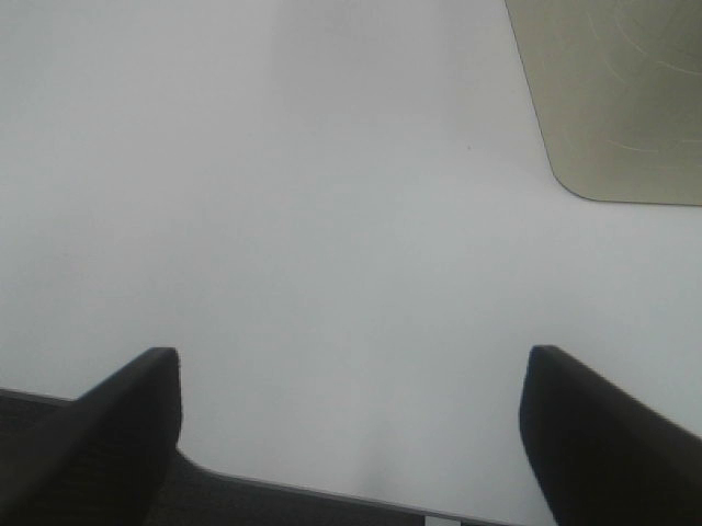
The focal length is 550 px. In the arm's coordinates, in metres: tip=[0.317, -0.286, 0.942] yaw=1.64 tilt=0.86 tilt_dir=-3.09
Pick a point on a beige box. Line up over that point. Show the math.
Beige box: at (625, 99)
Going straight down, the gripper lands at: (334, 480)
Gap right in the picture ≈ 0.178 m
Gap up in the picture ≈ 0.211 m
Picture right, in the arm's axes = (cos(yaw), sin(yaw)) = (cos(1.64), sin(1.64)) = (-0.069, 0.998)
Picture up, in the arm's axes = (-sin(yaw), cos(yaw)) = (-0.998, -0.069)
Move = gap right × picture right + gap up × picture up = 0.178 × (-0.069, 0.998) + 0.211 × (-0.998, -0.069) = (-0.223, 0.163) m
New position = tip + move = (0.317, -0.286) + (-0.223, 0.163) = (0.094, -0.123) m
Length of the move = √((-0.223)² + 0.163²) = 0.276 m
Already lined up (within 0.02 m)? 0.276 ≥ 0.02, so no
